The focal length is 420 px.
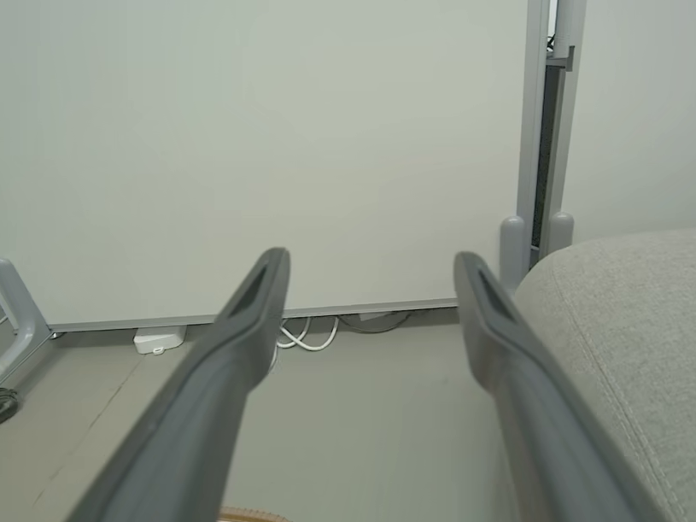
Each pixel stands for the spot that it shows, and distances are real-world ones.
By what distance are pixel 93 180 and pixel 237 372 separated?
771 mm

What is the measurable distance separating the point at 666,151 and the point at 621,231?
146mm

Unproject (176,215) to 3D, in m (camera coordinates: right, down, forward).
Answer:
(-0.297, -0.079, 0.737)

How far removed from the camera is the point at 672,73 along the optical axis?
1.773 ft

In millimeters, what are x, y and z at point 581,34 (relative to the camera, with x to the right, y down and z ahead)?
(319, -310, 532)

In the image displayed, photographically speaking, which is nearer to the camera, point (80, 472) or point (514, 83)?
point (514, 83)

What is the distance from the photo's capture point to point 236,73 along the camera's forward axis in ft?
1.98

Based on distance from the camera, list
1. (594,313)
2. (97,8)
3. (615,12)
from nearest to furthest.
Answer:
(594,313)
(615,12)
(97,8)

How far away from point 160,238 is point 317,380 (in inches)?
14.89

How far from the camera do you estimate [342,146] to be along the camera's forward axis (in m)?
0.65

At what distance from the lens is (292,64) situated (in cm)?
59.1

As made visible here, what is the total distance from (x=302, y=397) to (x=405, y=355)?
7.86 inches

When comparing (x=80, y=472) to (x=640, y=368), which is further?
(x=80, y=472)

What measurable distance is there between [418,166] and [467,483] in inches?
18.32

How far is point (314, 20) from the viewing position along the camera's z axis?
0.56 meters

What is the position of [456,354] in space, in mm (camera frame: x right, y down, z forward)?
(199, 173, 764)

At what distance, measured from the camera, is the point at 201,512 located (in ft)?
0.21

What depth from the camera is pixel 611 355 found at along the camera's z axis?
11.07 inches

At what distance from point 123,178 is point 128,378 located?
0.39 metres

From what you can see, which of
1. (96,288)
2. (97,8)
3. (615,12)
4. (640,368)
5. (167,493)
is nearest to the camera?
(167,493)

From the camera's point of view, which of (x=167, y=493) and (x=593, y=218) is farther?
(x=593, y=218)

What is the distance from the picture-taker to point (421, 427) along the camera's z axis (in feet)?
2.14

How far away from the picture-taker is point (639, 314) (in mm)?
296
